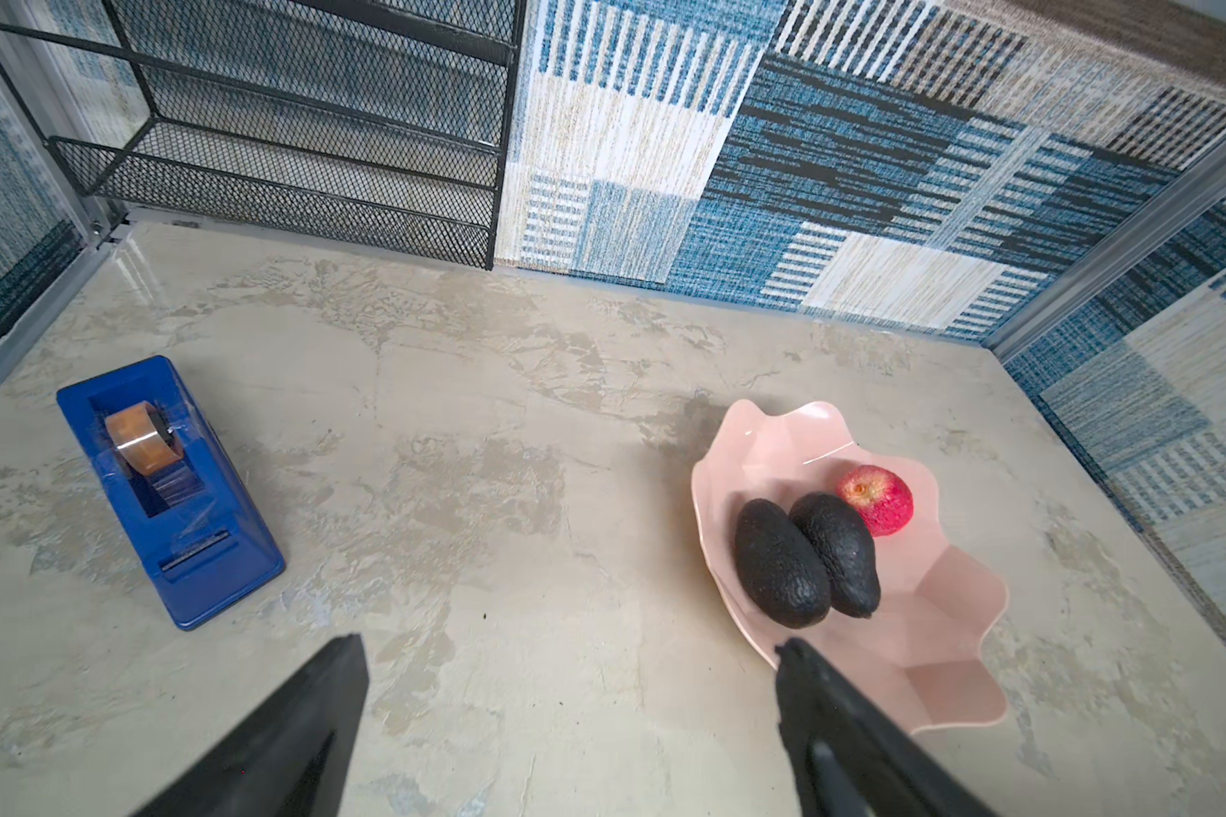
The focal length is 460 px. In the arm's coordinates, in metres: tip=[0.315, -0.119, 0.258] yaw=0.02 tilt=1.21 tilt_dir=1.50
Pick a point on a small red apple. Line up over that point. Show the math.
Small red apple: pixel (871, 487)
Going straight down, the gripper lands at: (476, 781)
Error right in the image: about 0.297 m
Error up in the image: about 0.184 m
Image right, in the arm's axes = (cos(yaw), sin(yaw)) = (cos(0.02), sin(0.02)) = (1.000, 0.020)
Image up, in the arm's axes = (-sin(yaw), cos(yaw)) = (-0.020, 1.000)
Move = error right * image right + error up * image up = 0.297 * (1.000, 0.020) + 0.184 * (-0.020, 1.000) = (0.293, 0.190) m
Target = tip + move = (0.315, -0.119) + (0.293, 0.190) = (0.608, 0.071) m
Length of the move = sqrt(0.293^2 + 0.190^2) = 0.349 m
Lined up before the move (within 0.02 m)? 0.349 >= 0.02, so no
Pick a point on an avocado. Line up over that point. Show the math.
Avocado: pixel (784, 579)
Going straight down, the gripper lands at: (476, 781)
Error right in the image: about 0.198 m
Error up in the image: about 0.107 m
Image right, in the arm's axes = (cos(yaw), sin(yaw)) = (cos(0.02), sin(0.02)) = (1.000, 0.020)
Image up, in the arm's axes = (-sin(yaw), cos(yaw)) = (-0.020, 1.000)
Move = error right * image right + error up * image up = 0.198 * (1.000, 0.020) + 0.107 * (-0.020, 1.000) = (0.196, 0.111) m
Target = tip + move = (0.315, -0.119) + (0.196, 0.111) = (0.511, -0.008) m
Length of the move = sqrt(0.196^2 + 0.111^2) = 0.225 m
Lined up before the move (within 0.02 m)? 0.225 >= 0.02, so no
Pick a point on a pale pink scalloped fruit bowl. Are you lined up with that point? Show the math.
Pale pink scalloped fruit bowl: pixel (908, 654)
Going straight down, the gripper lands at: (476, 781)
Error right in the image: about 0.316 m
Error up in the image: about 0.077 m
Image right, in the arm's axes = (cos(yaw), sin(yaw)) = (cos(0.02), sin(0.02)) = (1.000, 0.020)
Image up, in the arm's axes = (-sin(yaw), cos(yaw)) = (-0.020, 1.000)
Move = error right * image right + error up * image up = 0.316 * (1.000, 0.020) + 0.077 * (-0.020, 1.000) = (0.314, 0.083) m
Target = tip + move = (0.315, -0.119) + (0.314, 0.083) = (0.629, -0.036) m
Length of the move = sqrt(0.314^2 + 0.083^2) = 0.325 m
Lined up (within 0.02 m)? 0.325 >= 0.02, so no
